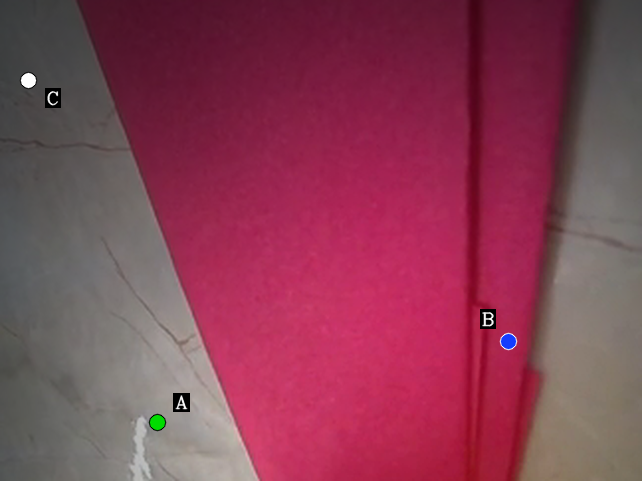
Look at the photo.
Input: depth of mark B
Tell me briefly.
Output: That's 62 mm.
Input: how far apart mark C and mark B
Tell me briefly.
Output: About 65 mm, straight-line.
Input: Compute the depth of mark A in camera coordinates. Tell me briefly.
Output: It's roughly 101 mm from the lens.
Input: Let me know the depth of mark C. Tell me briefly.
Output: Estimated at 94 mm.
